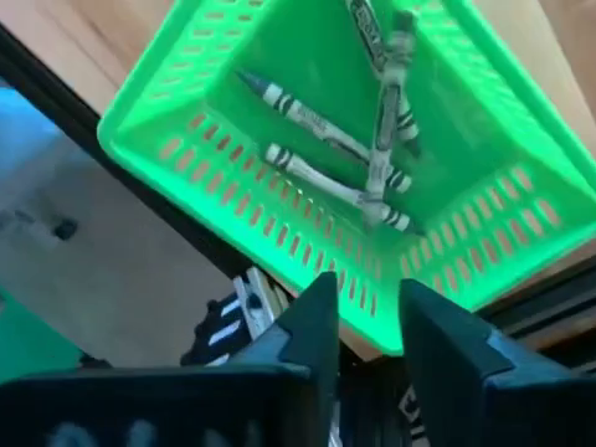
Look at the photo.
Operator: Find the depth of the surface at (317, 407). (in cm)
Robot: 6.3 cm.
Operator: Determine the additional camera distance of the surface at (440, 250) over the surface at (533, 111). (in cm)
Robot: 7.5 cm.
Operator: Say how much deeper the green tray at (358, 186) sits than the surface at (158, 185). (in cm)
Robot: 4.6 cm.
Operator: quick check: the surface at (246, 139) or the surface at (107, 248) closer to cam?
Robot: The surface at (246, 139).
Operator: Given 94 cm, is the surface at (45, 343) nearer the camera than that? (yes/no)
Robot: No.
Operator: Tell me the distance between the green tray at (358, 186) and the surface at (440, 250). (in cm)
Robot: 5.1 cm.
